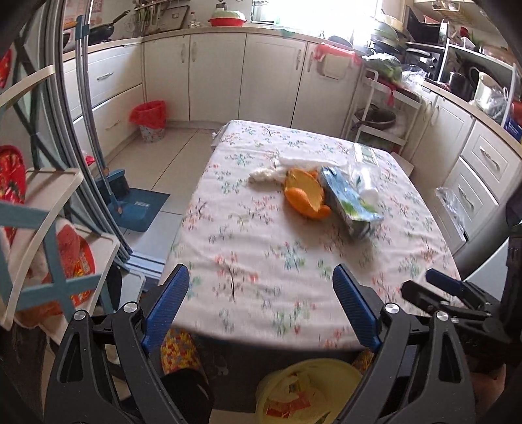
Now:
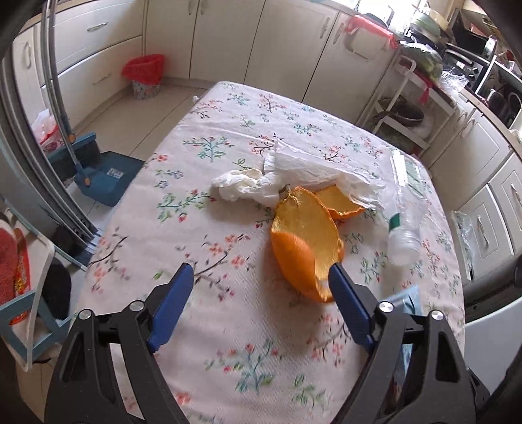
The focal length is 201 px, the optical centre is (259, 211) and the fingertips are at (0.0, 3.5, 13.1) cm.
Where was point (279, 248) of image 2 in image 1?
[291, 194]
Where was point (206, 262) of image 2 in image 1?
[255, 208]
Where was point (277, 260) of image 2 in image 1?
[292, 201]
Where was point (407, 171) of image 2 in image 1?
[363, 153]
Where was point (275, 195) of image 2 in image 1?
[284, 176]
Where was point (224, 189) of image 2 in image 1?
[257, 175]
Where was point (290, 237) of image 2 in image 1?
[295, 189]
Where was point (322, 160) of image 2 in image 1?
[308, 158]
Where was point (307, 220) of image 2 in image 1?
[302, 184]
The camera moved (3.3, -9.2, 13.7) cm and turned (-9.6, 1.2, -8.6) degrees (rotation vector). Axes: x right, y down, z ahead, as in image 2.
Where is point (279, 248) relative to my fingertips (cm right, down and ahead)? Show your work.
Match in image 1: (291, 194)
Lens distortion: small
Without the rotation = (291, 194) rotated by (9.6, -1.2, 8.6) degrees = (292, 164)
Shift in y = 164 − 248 = -84 px
Pixels from centre = 164 − 211 = -47 px
Depth = (focal length × move down − pixels from centre × move ahead) / shift = (201 × (-9.2) − (-47) × 13.7) / (-84) = (-1849.2 − (-643.9)) / (-84) = -1205.3 / (-84) = 14.3 cm
Right of the camera = (x − centre x) × depth / focal length = (279 − 259) × 14.3 / 201 = 1.4 cm
Down from the camera = (y − centre y) × depth / focal length = (248 − 211) × 14.3 / 201 = 2.6 cm
Offset = (right, down, depth) − fingertips = (1.4, 2.6, 14.3) − (0.0, 3.5, 13.1) = (1.4, -0.9, 1.2) cm
If I closed now, would that point be between the fingertips? maybe
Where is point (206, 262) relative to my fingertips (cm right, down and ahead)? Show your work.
Match in image 1: (255, 208)
Lens distortion: small
Without the rotation = (255, 208) rotated by (9.6, -1.2, 8.6) degrees = (254, 173)
Shift in y = 173 − 262 = -89 px
Pixels from centre = 173 − 211 = -38 px
Depth = (focal length × move down − pixels from centre × move ahead) / shift = (201 × (-9.2) − (-38) × 13.7) / (-89) = (-1849.2 − (-520.6)) / (-89) = -1328.6 / (-89) = 14.9 cm
Right of the camera ≈ -4.1 cm
Down from the camera ≈ 3.9 cm
Offset = (right, down, depth) − fingertips = (-4.1, 3.9, 14.9) − (0.0, 3.5, 13.1) = (-4.1, 0.4, 1.8) cm
If I closed now, would that point be between the fingertips? no
